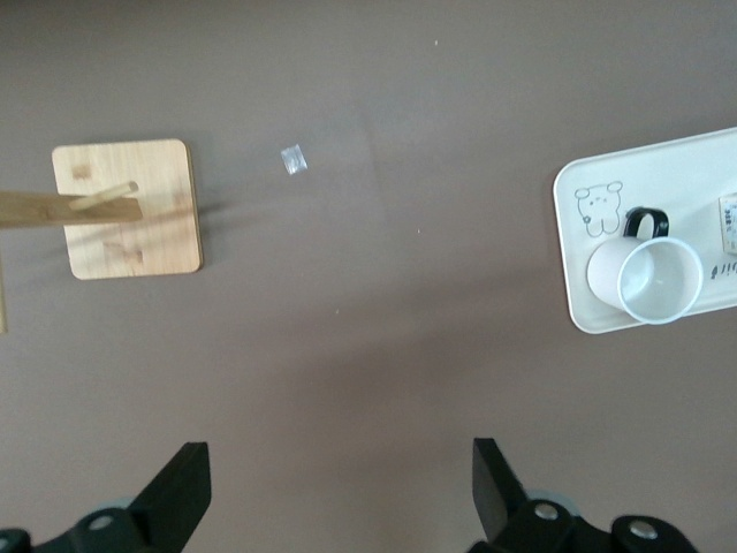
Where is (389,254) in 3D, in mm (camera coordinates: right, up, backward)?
(22, 34, -556)

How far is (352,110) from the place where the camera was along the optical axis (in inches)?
20.82

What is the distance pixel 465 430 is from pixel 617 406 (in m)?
0.21

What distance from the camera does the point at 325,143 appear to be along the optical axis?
535 millimetres

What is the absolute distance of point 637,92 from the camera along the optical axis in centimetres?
52.9

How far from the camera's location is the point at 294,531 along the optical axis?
2.018ft

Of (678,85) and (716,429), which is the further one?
(716,429)

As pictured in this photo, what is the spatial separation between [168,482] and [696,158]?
0.65 meters

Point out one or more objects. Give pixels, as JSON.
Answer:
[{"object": "small clear scrap", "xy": [291, 159]}]

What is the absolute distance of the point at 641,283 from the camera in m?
0.57

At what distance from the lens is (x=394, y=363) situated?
57.9cm

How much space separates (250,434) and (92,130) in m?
0.43

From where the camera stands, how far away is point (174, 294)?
562mm

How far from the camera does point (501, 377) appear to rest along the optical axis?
0.58 metres

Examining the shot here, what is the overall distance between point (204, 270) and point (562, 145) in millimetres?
466

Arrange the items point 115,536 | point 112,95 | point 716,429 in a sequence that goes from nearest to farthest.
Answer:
point 115,536 < point 112,95 < point 716,429

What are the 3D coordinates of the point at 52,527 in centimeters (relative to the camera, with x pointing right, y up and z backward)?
(-44.0, -33.8, -61.0)
